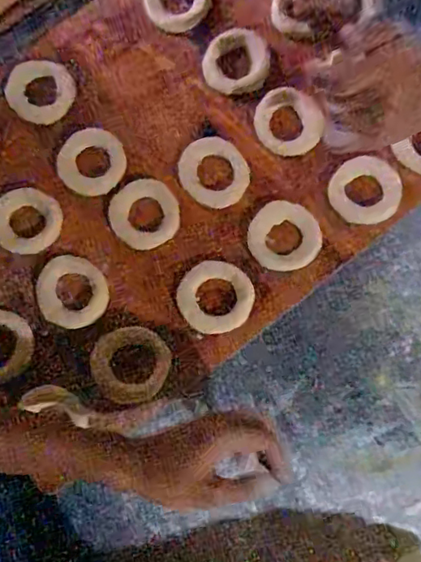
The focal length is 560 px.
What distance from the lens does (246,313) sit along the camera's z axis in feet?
1.88

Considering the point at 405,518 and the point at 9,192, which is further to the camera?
the point at 9,192

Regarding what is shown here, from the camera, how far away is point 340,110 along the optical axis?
0.64 m

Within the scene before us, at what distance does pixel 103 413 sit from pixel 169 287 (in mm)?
148

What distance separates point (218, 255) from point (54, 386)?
0.22 meters

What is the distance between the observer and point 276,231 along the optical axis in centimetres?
60.5

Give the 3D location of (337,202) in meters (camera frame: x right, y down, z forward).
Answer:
(0.132, -0.080, 0.619)

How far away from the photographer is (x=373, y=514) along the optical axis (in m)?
0.52

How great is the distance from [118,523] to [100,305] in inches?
8.68

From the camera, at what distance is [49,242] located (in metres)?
0.60

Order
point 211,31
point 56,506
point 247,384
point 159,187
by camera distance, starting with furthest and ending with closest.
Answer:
point 211,31 > point 159,187 > point 247,384 > point 56,506

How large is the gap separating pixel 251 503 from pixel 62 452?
0.19 m

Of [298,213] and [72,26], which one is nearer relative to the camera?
[298,213]

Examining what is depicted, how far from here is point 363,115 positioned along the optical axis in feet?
2.07

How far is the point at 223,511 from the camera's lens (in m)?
0.52

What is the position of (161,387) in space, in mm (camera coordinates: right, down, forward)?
(-50, 109, 555)

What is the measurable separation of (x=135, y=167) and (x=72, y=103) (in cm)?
11.0

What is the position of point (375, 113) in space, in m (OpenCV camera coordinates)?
(0.172, -0.174, 0.633)

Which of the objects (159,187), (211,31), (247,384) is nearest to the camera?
(247,384)

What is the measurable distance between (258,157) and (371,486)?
0.36 metres

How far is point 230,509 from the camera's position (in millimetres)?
522

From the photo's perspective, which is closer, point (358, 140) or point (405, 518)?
point (405, 518)

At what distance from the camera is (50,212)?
1.957 ft
